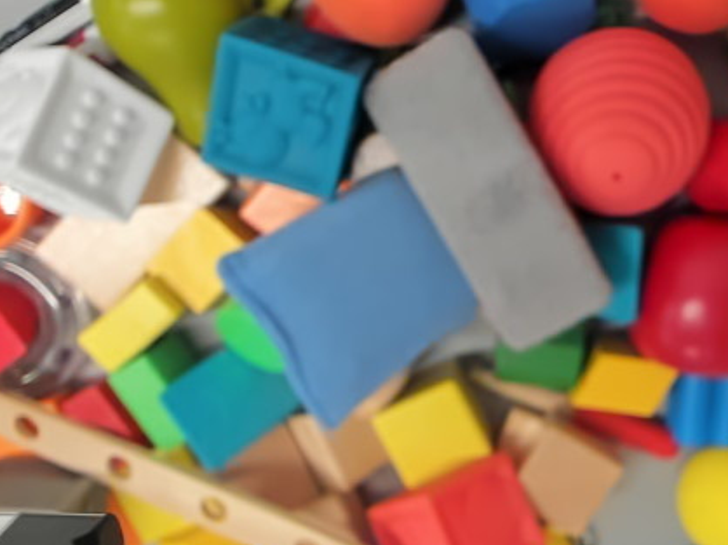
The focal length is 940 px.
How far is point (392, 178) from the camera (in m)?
0.381
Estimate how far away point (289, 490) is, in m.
0.450
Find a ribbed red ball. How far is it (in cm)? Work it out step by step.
Pixel: (620, 121)
Opposite edges: (577, 38), (670, 198)
Apparent size = sqrt((670 - 577)^2 + (198 - 38)^2) = 185 px
Physical size: about 7.3 cm
Depth = focal length * physical size / apparent size = 940 * 7.3 / 185 = 37.1 cm
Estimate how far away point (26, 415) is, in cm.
43.1
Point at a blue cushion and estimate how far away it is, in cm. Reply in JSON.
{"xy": [349, 289], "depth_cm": 37.3}
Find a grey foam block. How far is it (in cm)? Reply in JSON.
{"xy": [485, 183], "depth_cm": 36.3}
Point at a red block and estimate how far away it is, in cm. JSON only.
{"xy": [462, 526], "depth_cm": 40.4}
